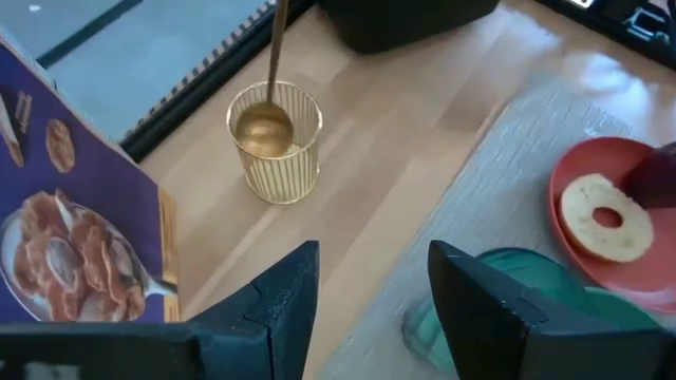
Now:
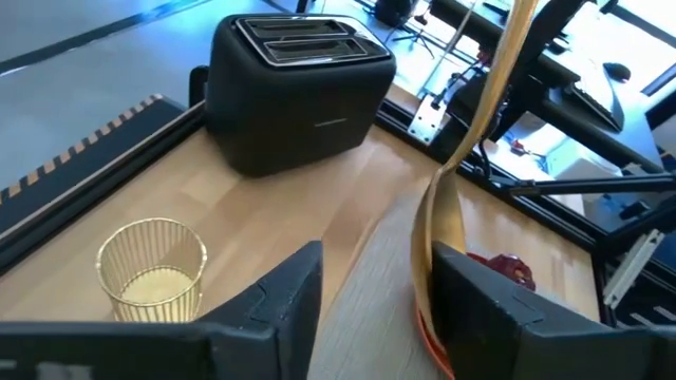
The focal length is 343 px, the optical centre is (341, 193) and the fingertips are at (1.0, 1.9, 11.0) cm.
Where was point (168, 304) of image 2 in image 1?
[289, 160]
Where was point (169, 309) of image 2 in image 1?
[290, 168]
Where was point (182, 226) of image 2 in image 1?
[298, 91]
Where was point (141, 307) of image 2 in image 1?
[266, 160]
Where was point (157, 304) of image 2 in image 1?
[280, 159]
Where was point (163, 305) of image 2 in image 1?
[284, 160]
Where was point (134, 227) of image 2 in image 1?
[256, 87]
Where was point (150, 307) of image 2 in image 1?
[274, 161]
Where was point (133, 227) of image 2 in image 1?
[255, 87]
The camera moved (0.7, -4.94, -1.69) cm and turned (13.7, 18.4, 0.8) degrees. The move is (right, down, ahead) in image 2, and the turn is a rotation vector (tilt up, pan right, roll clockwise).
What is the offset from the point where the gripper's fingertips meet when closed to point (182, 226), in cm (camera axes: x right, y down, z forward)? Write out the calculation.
In image 1: (298, 91)
Lens distortion: small
Corrected for the turn = (298, 91) rotated by (-13.7, -18.4, -0.8) degrees = (180, 172)
Shift in y = 172 − 226 = -54 px
Pixels from centre = 172 − 193 = -21 px
Depth = (focal length × move down − pixels from centre × move ahead) / shift = (343 × (-4.94) − (-21) × (-1.69)) / (-54) = (-1694.42 − 35.49) / (-54) = -1729.91 / (-54) = 32.0 cm
Right of the camera = (x − centre x) × depth / focal length = (182 − 341) × 32.0 / 343 = -14.8 cm
Down from the camera = (y − centre y) × depth / focal length = (226 − 193) × 32.0 / 343 = 3.1 cm
Offset = (right, down, depth) − fingertips = (-14.8, 3.1, 32.0) − (1.0, 1.9, 11.0) = (-15.8, 1.2, 21.0) cm
Would closing now pinch that exact spot? no
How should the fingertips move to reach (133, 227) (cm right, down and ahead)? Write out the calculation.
In image 1: (255, 87)
Lens distortion: small
Corrected for the turn = (255, 87) rotated by (-13.7, -18.4, -0.8) degrees = (129, 166)
Shift in y = 166 − 227 = -61 px
Pixels from centre = 166 − 193 = -27 px
Depth = (focal length × move down − pixels from centre × move ahead) / shift = (343 × (-4.94) − (-27) × (-1.69)) / (-61) = (-1694.42 − 45.63) / (-61) = -1740.05 / (-61) = 28.5 cm
Right of the camera = (x − centre x) × depth / focal length = (133 − 341) × 28.5 / 343 = -17.3 cm
Down from the camera = (y − centre y) × depth / focal length = (227 − 193) × 28.5 / 343 = 2.8 cm
Offset = (right, down, depth) − fingertips = (-17.3, 2.8, 28.5) − (1.0, 1.9, 11.0) = (-18.3, 0.9, 17.5) cm
Would closing now pinch that exact spot? no
